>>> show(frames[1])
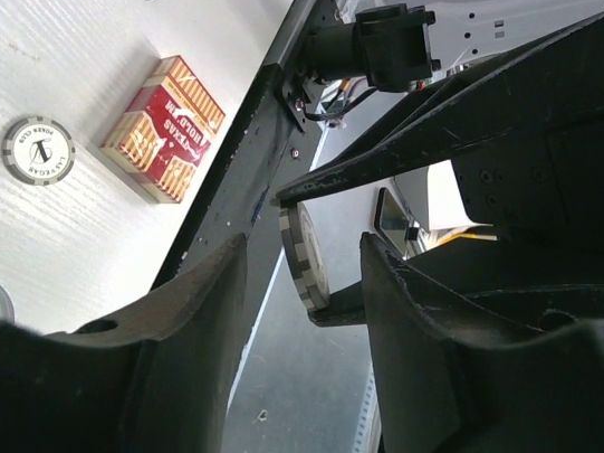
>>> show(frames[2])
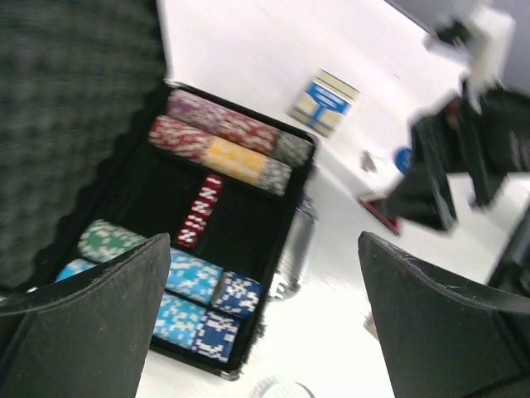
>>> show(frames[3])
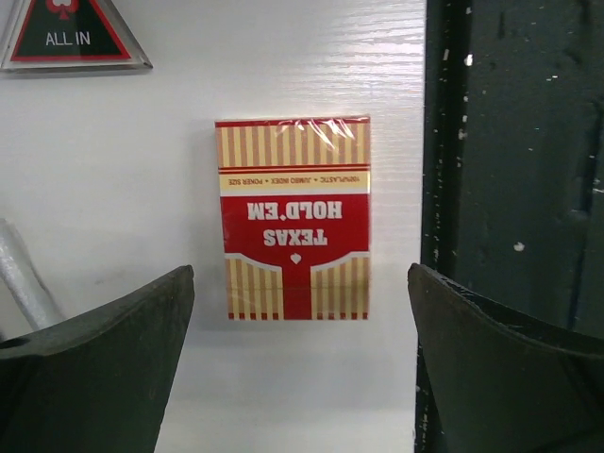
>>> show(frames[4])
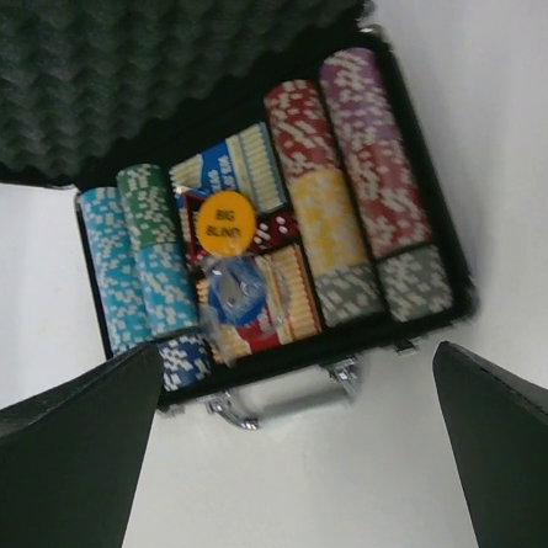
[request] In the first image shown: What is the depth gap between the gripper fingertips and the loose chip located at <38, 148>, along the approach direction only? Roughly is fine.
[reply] The loose chip located at <38, 148>: 10 cm.
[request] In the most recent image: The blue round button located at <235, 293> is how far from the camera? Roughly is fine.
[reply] 34 cm.
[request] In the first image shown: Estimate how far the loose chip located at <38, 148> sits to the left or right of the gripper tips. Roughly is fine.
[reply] My estimate is 15 cm to the left.
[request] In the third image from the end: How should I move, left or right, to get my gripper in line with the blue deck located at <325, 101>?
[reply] Easy: right.
